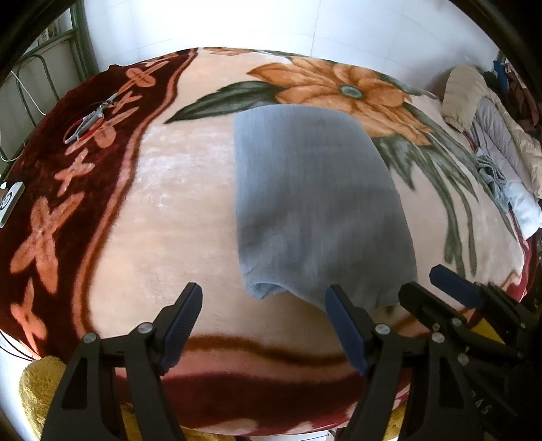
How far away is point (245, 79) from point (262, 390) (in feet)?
1.790

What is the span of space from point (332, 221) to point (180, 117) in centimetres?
30.2

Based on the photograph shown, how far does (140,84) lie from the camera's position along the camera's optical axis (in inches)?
14.54

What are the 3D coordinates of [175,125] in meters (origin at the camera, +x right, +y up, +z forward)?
(-0.138, 0.167, 0.280)

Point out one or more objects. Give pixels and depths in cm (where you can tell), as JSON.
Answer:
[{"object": "grey-blue pants", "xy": [315, 204], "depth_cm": 16.3}, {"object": "beige pillow", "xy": [464, 96]}, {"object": "flowered blanket", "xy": [163, 210], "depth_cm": 19.6}]

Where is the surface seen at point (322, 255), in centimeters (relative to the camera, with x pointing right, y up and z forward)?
(4.4, -1.8, 14.6)

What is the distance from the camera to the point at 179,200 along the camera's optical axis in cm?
20.3

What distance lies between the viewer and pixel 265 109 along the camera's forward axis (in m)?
0.198

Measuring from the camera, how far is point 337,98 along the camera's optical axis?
1.267 ft

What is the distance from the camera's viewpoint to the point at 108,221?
7.30 inches

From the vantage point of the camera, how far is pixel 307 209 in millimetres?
162

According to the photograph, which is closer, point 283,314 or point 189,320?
point 189,320

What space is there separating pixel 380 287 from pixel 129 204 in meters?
0.261

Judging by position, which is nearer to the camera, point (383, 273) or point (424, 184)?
point (383, 273)

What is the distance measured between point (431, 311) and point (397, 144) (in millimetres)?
318

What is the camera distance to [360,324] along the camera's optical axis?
0.072 meters

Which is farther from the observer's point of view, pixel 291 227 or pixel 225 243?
pixel 225 243

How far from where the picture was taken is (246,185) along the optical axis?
0.173 metres
